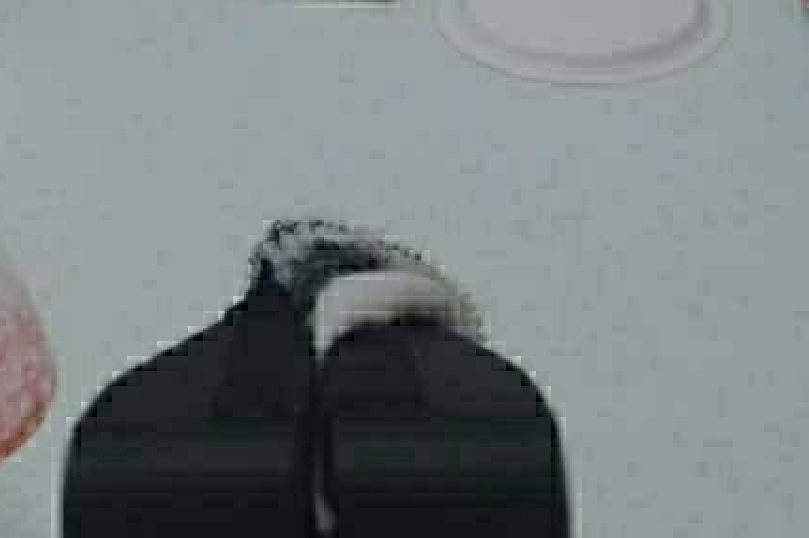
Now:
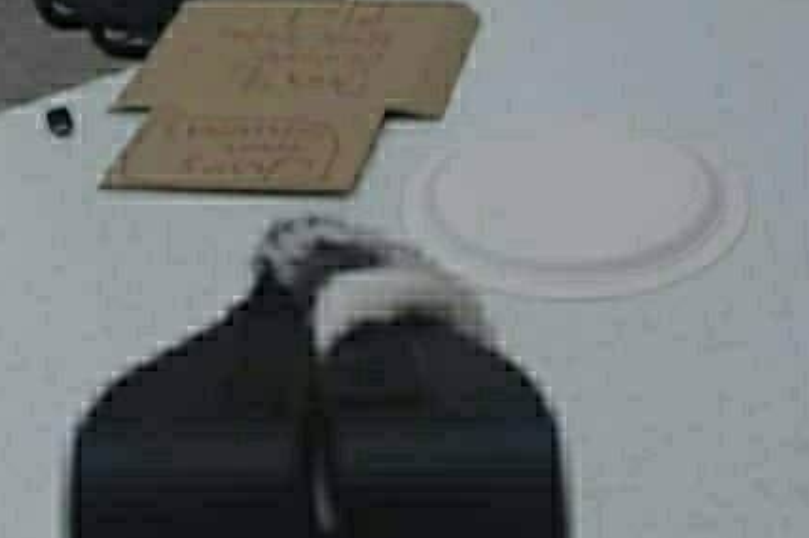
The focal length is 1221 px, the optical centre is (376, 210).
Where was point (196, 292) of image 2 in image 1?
[261, 61]
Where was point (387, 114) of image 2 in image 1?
out of view
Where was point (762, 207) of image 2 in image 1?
[741, 26]
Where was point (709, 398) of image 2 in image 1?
[681, 155]
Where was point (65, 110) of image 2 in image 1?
out of view
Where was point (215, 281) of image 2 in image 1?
[277, 53]
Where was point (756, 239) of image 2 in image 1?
[733, 48]
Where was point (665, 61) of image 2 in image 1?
out of view
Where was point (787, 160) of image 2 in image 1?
out of view
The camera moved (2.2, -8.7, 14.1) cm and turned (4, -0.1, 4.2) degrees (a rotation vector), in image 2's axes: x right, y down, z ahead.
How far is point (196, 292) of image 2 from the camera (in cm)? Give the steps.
Same point in image 1: (261, 61)
Lens distortion: small
Corrected for the turn = (261, 61) rotated by (-4, 0.1, -4.2) degrees = (256, 156)
Parallax in y = 156 - 292 = -136 px
Pixels from centre = 156 - 210 = -54 px
Depth = (focal length × move down - pixels from centre × move ahead) / parallax = (1221 × (-8.7) - (-54) × 14.1) / (-136) = (-10622.7 - (-761.4)) / (-136) = -9861.3 / (-136) = 72.5 cm
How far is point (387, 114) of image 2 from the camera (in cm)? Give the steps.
Same point in image 1: out of view, so can't triangulate
Estimated depth ≈ 85.5 cm
